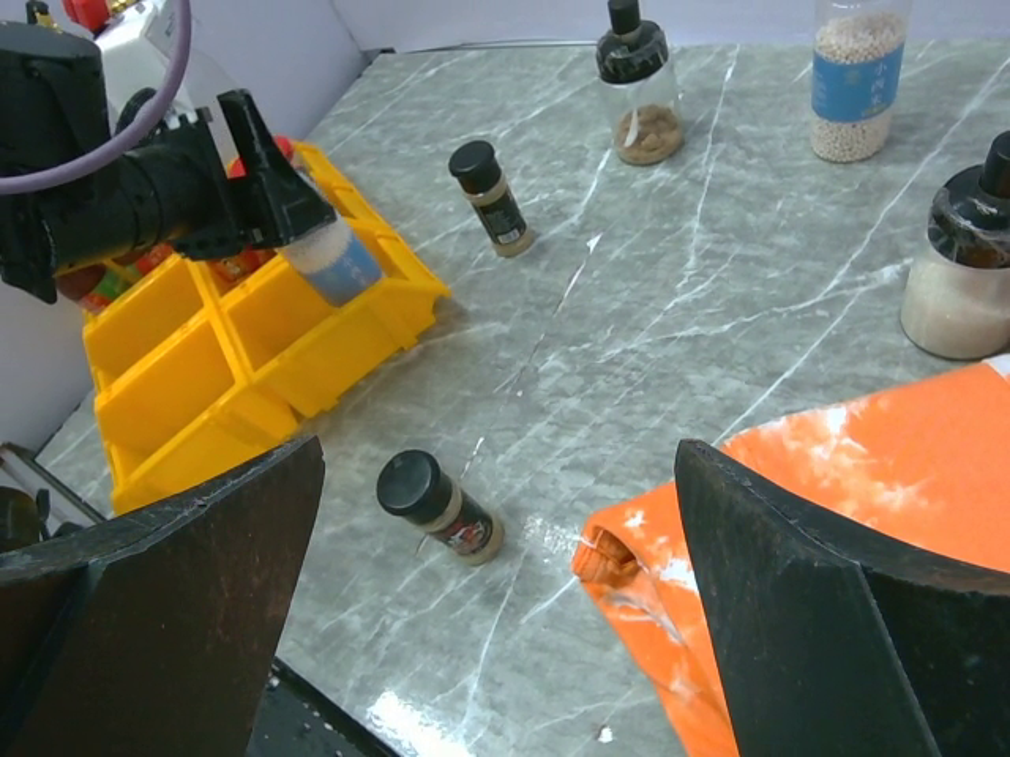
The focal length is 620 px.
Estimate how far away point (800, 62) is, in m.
0.590
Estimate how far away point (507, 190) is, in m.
0.536
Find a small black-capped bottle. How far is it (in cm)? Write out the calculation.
Pixel: (415, 489)
Edge pixels: (421, 529), (461, 489)
Size in the image = sqrt((461 - 421)**2 + (529 - 489)**2) = 57 px
Real size ~ 3.3 cm
Distance from the camera = focal length * real size / size in the image = 620 * 3.3 / 57 = 35.9 cm
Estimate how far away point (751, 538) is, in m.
0.099
